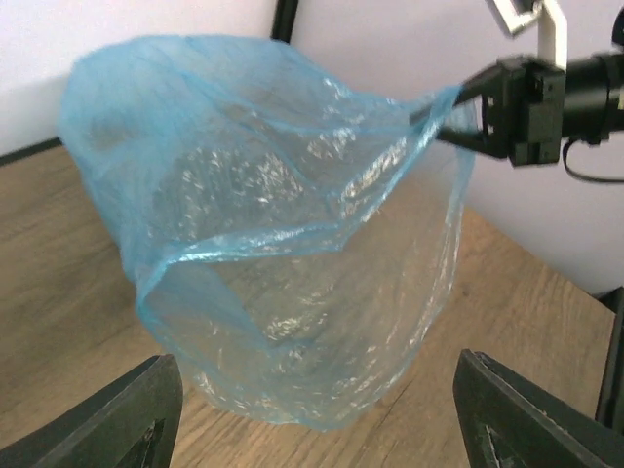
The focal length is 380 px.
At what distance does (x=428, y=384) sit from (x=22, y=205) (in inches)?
19.24

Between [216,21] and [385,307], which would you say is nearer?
[385,307]

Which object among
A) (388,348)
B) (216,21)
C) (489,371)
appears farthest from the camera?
(216,21)

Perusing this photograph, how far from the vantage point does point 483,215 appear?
2.230 ft

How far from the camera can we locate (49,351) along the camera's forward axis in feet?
1.106

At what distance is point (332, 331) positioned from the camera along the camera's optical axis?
41.9cm

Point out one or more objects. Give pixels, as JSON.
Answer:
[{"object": "bag", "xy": [293, 244]}]

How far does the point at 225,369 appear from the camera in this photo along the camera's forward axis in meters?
0.355

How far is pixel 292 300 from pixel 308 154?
0.579 feet

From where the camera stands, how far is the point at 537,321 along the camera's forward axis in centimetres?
51.0

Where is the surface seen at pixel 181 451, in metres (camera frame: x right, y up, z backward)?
(-0.113, -0.180, -0.317)

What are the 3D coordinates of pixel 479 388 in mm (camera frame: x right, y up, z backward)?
(35, -32, -81)

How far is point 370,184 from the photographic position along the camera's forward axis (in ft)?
0.905

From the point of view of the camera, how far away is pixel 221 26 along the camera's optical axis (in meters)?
0.616

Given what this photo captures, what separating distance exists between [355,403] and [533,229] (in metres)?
0.453

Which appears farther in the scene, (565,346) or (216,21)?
(216,21)

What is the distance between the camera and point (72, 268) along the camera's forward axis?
1.278 ft

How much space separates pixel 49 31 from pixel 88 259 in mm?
264
